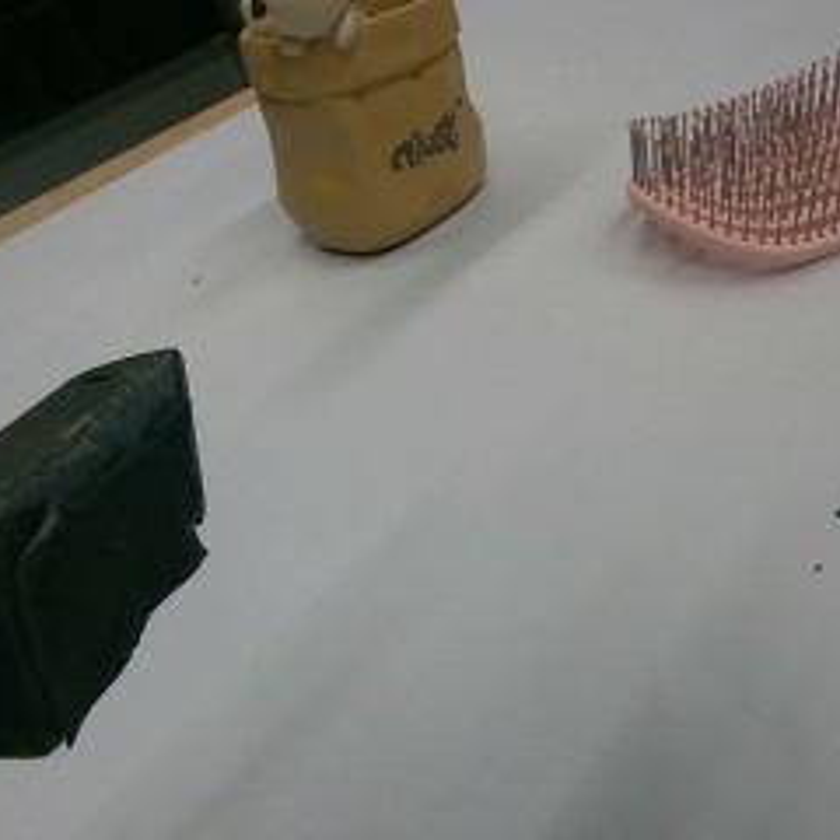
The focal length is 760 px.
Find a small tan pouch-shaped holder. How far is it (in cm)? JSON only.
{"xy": [365, 106], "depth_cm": 25.5}
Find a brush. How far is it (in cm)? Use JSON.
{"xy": [782, 173], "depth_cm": 24.4}
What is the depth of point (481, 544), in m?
0.180
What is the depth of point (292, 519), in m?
0.198
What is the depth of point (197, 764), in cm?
15.3
